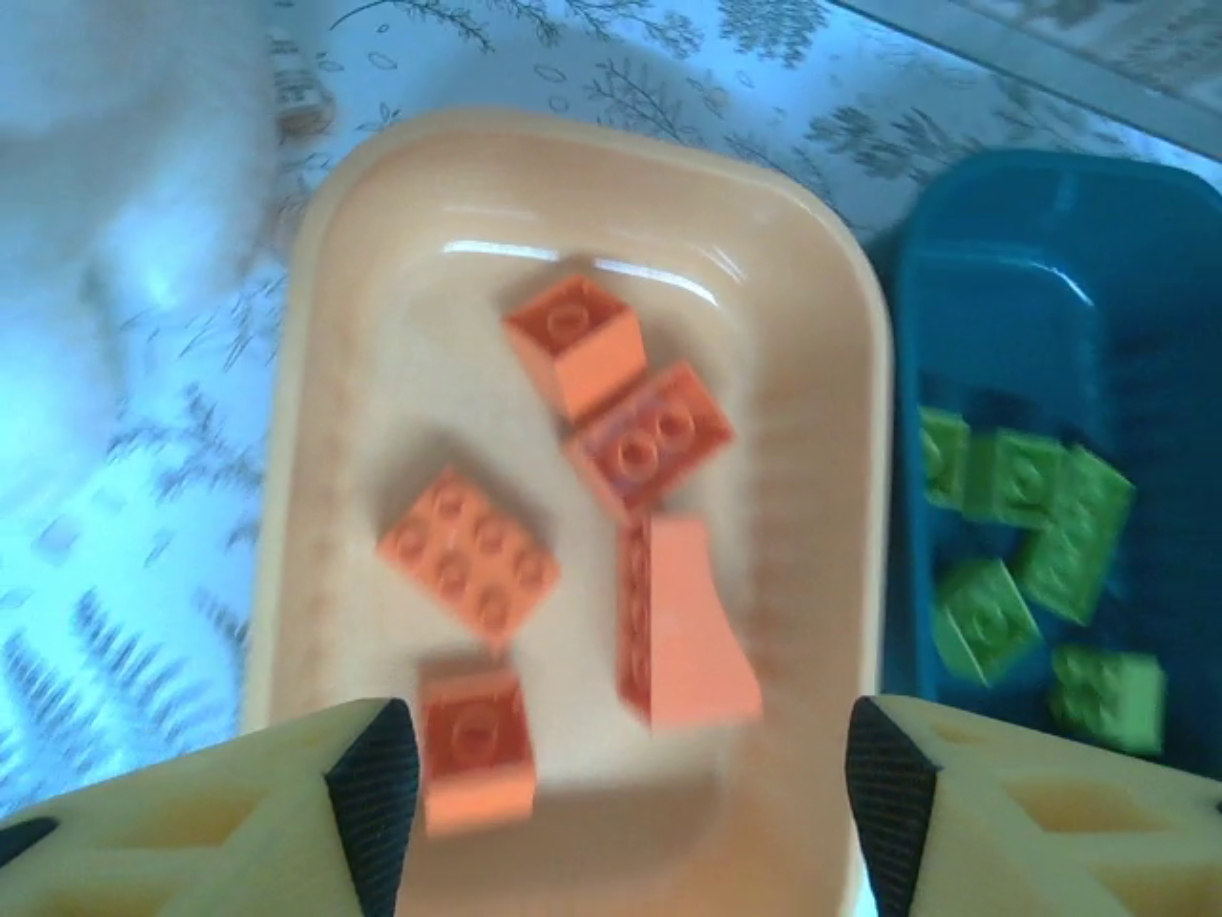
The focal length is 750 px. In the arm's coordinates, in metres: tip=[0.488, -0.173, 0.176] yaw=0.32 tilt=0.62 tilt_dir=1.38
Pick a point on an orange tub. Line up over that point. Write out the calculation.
Orange tub: pixel (461, 211)
Going straight down, the gripper lands at: (479, 610)
Gap right in the image ≈ -0.007 m
Gap up in the image ≈ 0.118 m
Image right, in the arm's axes = (cos(yaw), sin(yaw)) = (cos(0.32), sin(0.32)) = (0.949, 0.315)
Image up, in the arm's axes = (-sin(yaw), cos(yaw)) = (-0.315, 0.949)
Move = gap right × image right + gap up × image up = -0.007 × (0.949, 0.315) + 0.118 × (-0.315, 0.949) = (-0.044, 0.110) m
Target = tip + move = (0.488, -0.173) + (-0.044, 0.110) = (0.444, -0.063) m
Length of the move = √((-0.044)² + 0.110²) = 0.118 m
Lined up already (within 0.02 m)? 0.118 ≥ 0.02, so no
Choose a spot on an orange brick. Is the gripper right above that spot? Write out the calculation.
Orange brick: pixel (455, 543)
Going straight down, the gripper lands at: (479, 610)
Gap right in the image ≈ -0.008 m
Gap up in the image ≈ 0.021 m
Image right, in the arm's axes = (cos(yaw), sin(yaw)) = (cos(0.32), sin(0.32)) = (0.949, 0.315)
Image up, in the arm's axes = (-sin(yaw), cos(yaw)) = (-0.315, 0.949)
Move = gap right × image right + gap up × image up = -0.008 × (0.949, 0.315) + 0.021 × (-0.315, 0.949) = (-0.014, 0.017) m
Target = tip + move = (0.488, -0.173) + (-0.014, 0.017) = (0.474, -0.156) m
Length of the move = √((-0.014)² + 0.017²) = 0.022 m
Lined up (within 0.02 m)? 0.022 ≥ 0.02, so no
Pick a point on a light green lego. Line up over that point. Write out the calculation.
Light green lego: pixel (986, 629)
Going straight down, the gripper lands at: (479, 610)
Gap right in the image ≈ 0.187 m
Gap up in the image ≈ -0.017 m
Image right, in the arm's axes = (cos(yaw), sin(yaw)) = (cos(0.32), sin(0.32)) = (0.949, 0.315)
Image up, in the arm's axes = (-sin(yaw), cos(yaw)) = (-0.315, 0.949)
Move = gap right × image right + gap up × image up = 0.187 × (0.949, 0.315) + (-0.017) × (-0.315, 0.949) = (0.183, 0.043) m
Target = tip + move = (0.488, -0.173) + (0.183, 0.043) = (0.671, -0.130) m
Length of the move = √(0.183² + 0.043²) = 0.188 m
Lined up already (within 0.02 m)? 0.188 ≥ 0.02, so no
